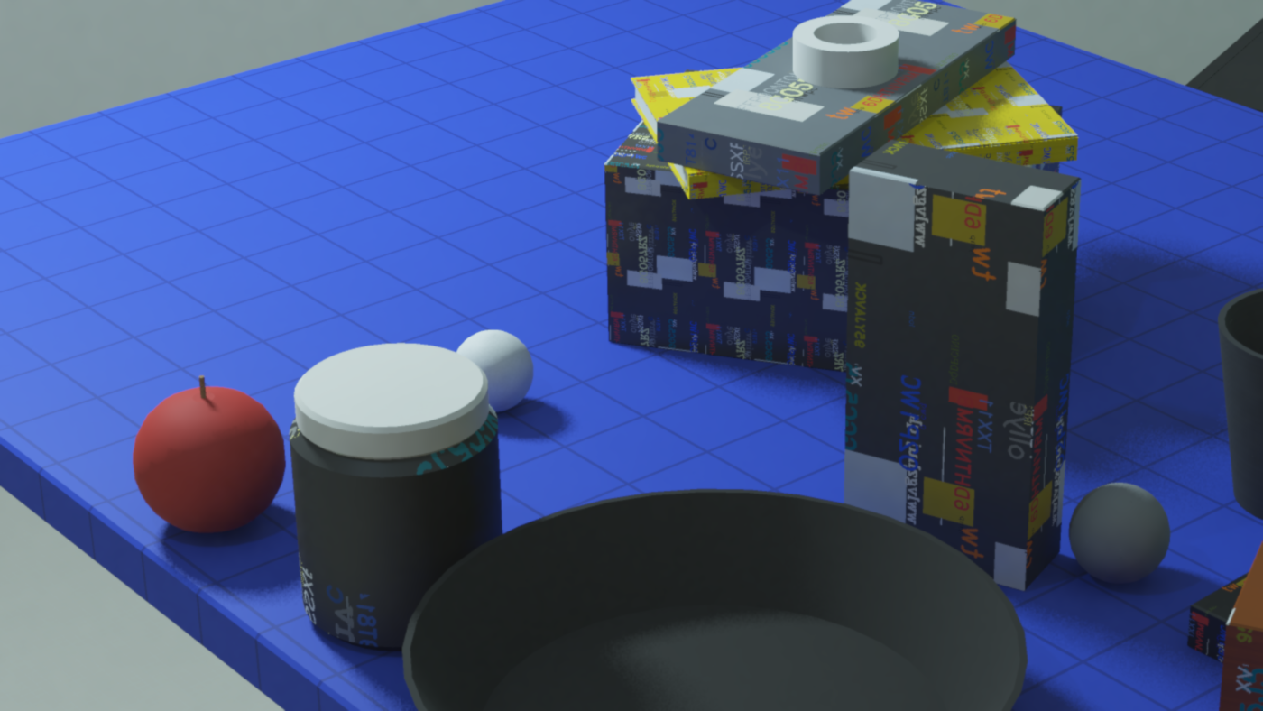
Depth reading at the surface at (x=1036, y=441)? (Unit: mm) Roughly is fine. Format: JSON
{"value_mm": 1164}
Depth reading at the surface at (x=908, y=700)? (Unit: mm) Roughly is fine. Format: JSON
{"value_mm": 1113}
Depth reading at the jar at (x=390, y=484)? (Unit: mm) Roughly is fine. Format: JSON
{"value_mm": 1118}
